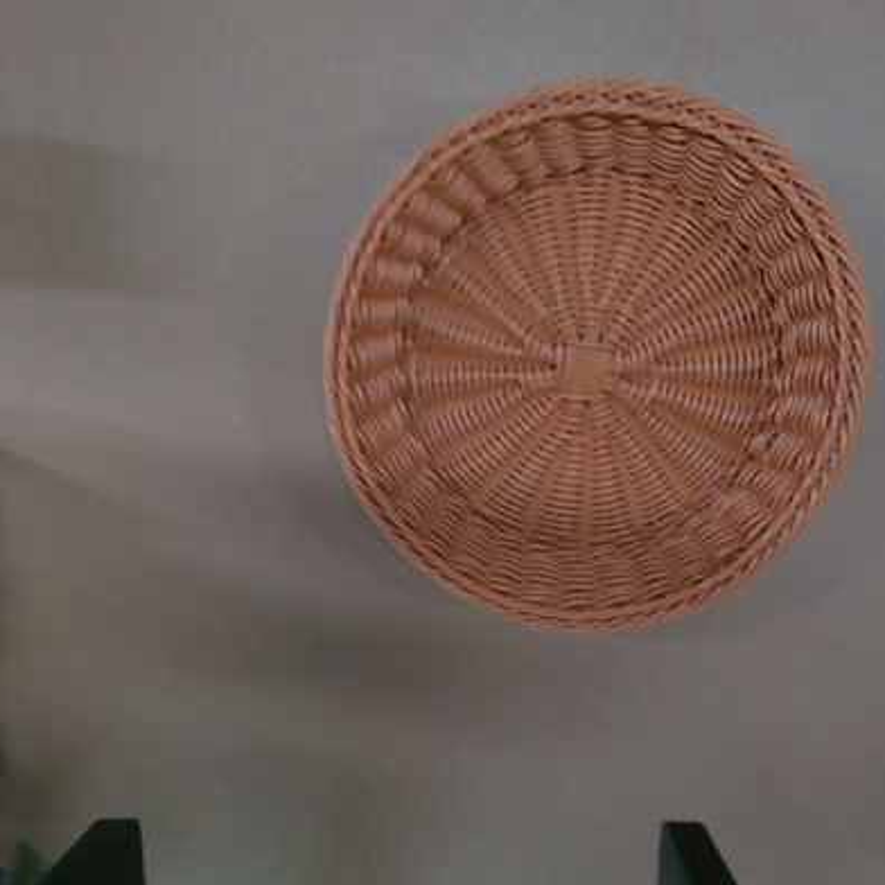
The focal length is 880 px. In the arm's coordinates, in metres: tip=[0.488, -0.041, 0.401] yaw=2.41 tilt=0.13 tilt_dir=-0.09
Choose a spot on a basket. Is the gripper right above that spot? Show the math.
Basket: at (599, 321)
Spot straight below the gripper: (516, 485)
Gap right in the picture ≈ 0.047 m
Gap up in the picture ≈ 0.097 m
Picture right, in the arm's axes = (cos(yaw), sin(yaw)) = (cos(2.41), sin(2.41)) = (-0.744, 0.668)
Picture up, in the arm's axes = (-sin(yaw), cos(yaw)) = (-0.668, -0.744)
Move = gap right × picture right + gap up × picture up = 0.047 × (-0.744, 0.668) + 0.097 × (-0.668, -0.744) = (-0.100, -0.041) m
Target = tip + move = (0.488, -0.041) + (-0.100, -0.041) = (0.388, -0.082) m
Distance to move = √((-0.100)² + (-0.041)²) = 0.108 m
Lined up (within 0.02 m)? 0.108 ≥ 0.02, so no
